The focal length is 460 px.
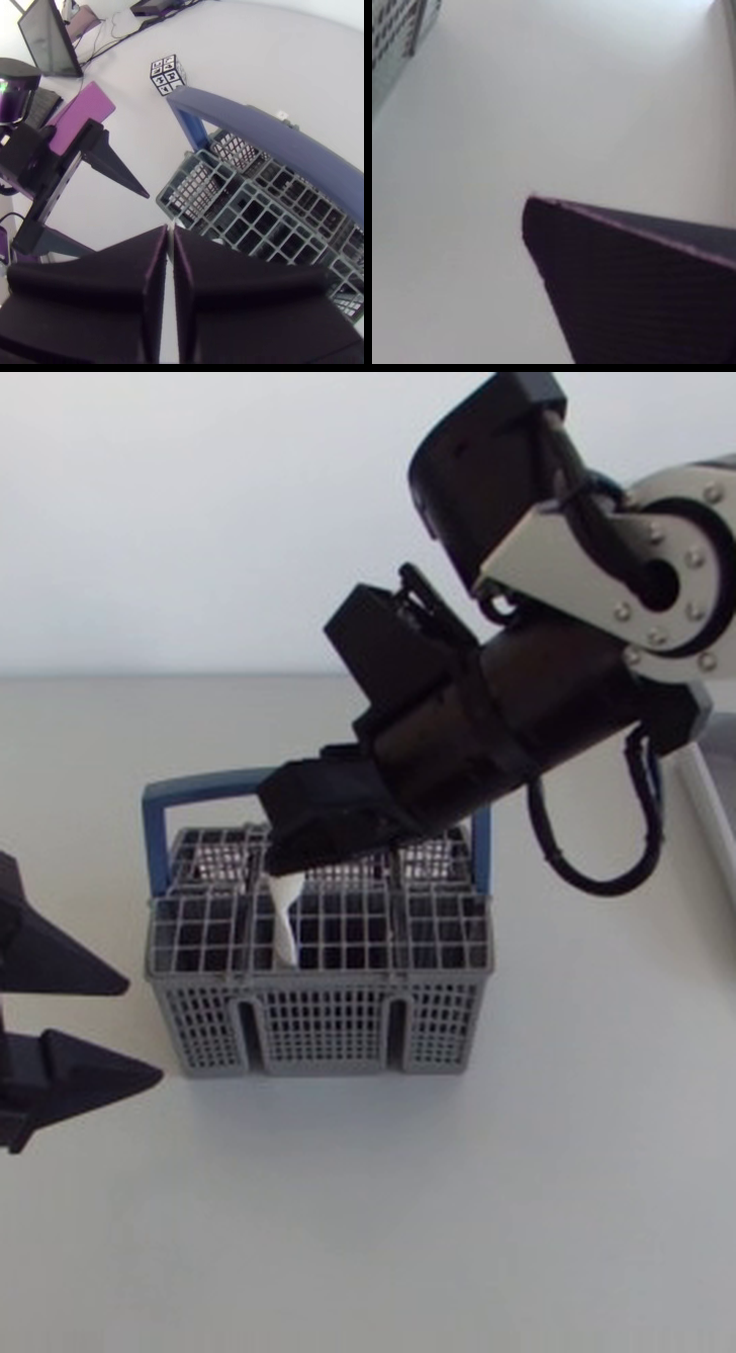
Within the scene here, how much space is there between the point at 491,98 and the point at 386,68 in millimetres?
82

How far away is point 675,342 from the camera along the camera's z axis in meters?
0.07

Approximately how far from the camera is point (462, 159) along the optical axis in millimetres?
267

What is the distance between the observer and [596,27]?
0.38 meters

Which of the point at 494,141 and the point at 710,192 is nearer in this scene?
the point at 494,141

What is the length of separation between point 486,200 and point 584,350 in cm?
17.7

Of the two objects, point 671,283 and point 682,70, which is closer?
point 671,283

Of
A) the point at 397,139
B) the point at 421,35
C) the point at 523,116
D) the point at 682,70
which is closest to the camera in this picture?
the point at 397,139

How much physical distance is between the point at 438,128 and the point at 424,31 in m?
0.07

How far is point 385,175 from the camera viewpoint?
24.1 centimetres

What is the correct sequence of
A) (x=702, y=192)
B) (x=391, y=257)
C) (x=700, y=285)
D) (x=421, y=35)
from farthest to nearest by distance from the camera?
(x=702, y=192) → (x=421, y=35) → (x=391, y=257) → (x=700, y=285)

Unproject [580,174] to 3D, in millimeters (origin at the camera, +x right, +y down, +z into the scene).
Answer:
(17, -5, 299)

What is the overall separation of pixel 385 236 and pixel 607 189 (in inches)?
5.67

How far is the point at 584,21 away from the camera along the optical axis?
1.232 ft

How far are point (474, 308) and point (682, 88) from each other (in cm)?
25.7

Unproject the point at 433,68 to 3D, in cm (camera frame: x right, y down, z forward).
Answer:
(-7.8, -7.5, 28.9)

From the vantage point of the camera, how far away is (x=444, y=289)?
0.753ft

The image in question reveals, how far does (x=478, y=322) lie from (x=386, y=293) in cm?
4.9

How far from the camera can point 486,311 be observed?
0.23 m

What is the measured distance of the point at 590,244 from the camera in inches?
3.51

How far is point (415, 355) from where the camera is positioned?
20.9 centimetres

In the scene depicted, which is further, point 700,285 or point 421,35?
point 421,35

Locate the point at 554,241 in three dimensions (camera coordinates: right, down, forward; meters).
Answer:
(0.000, 0.013, 0.103)
